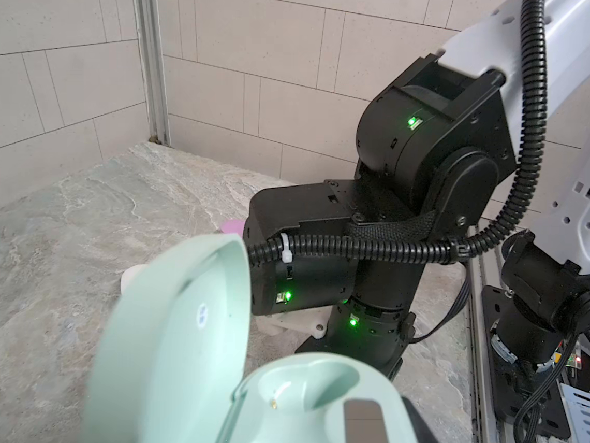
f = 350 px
(1) From the camera, how far is the spot at (371, 187)? I need it in metres. Reply in plain English.
Solution: 0.227 m.
(2) Tell me whether the spot at (389, 200) is closer to the camera than the spot at (481, 250).
Solution: no
(3) Could you estimate how far the spot at (342, 120) is from the camera? I need it in metres. Reply in plain English.
Solution: It's 0.697 m away.
(4) The spot at (371, 187) and the spot at (376, 108): distance? I need it in metres. Reply in plain English.
Solution: Best guess: 0.048 m.
(5) What is the depth value of the spot at (44, 386)? I need it in metres. Reply in plain English.
Solution: It's about 0.351 m away.
